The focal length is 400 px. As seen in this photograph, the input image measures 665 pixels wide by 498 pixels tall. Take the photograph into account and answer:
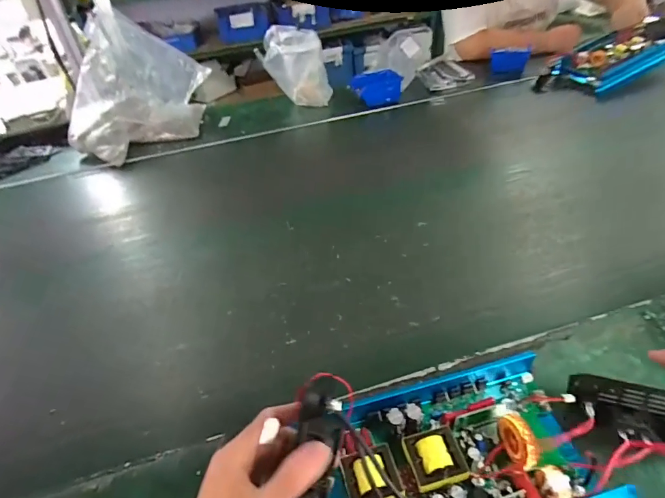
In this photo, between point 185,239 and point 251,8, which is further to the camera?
point 251,8

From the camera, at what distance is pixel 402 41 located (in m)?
1.217

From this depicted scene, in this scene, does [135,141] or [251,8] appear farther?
[251,8]

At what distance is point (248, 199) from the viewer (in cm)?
119.5

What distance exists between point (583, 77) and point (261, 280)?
1033mm

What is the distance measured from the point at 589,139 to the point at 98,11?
1.612 m

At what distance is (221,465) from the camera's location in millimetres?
296

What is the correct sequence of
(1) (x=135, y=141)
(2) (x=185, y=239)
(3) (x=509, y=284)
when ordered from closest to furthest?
1. (3) (x=509, y=284)
2. (1) (x=135, y=141)
3. (2) (x=185, y=239)

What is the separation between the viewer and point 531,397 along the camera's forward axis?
0.419 metres

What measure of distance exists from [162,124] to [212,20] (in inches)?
65.95

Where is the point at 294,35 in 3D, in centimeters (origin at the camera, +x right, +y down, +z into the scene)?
(-10.2, -56.6, 106.4)

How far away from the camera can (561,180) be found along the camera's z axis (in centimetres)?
107.8

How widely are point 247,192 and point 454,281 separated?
2.430ft

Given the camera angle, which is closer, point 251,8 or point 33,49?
point 33,49

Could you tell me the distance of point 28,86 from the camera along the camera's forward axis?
1178mm

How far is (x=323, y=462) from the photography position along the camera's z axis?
0.279 metres

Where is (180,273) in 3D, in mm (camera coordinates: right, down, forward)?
(-439, 72, 1156)

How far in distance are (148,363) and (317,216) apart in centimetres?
63.7

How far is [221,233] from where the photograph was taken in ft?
3.910

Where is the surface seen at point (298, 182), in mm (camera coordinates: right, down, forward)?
(-103, -204, 1230)

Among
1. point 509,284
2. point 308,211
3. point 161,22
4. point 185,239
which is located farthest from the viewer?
point 161,22

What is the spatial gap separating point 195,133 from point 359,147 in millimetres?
469

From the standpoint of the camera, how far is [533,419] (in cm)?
40.2
